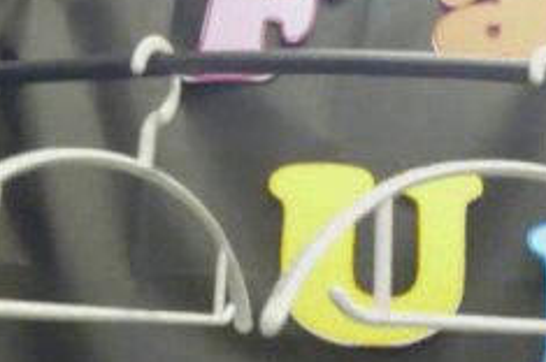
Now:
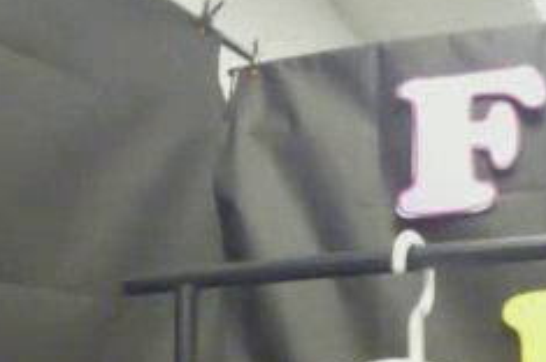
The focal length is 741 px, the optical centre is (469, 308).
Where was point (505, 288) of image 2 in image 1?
[275, 158]
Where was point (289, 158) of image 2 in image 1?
[81, 15]
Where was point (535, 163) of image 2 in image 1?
[326, 40]
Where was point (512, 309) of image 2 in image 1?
[279, 179]
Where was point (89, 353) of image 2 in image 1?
out of view
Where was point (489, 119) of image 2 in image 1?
out of view
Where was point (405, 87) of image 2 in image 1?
out of view
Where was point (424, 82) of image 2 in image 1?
out of view
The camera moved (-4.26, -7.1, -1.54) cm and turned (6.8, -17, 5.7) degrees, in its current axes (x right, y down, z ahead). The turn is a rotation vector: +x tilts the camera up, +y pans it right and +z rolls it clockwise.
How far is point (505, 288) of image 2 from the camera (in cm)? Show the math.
Match in image 1: (275, 158)
Lens distortion: too large to triangulate
Estimated depth ≈ 115.8 cm
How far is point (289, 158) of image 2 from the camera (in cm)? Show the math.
Match in image 1: (81, 15)
Lens distortion: too large to triangulate
Estimated depth ≈ 142.7 cm
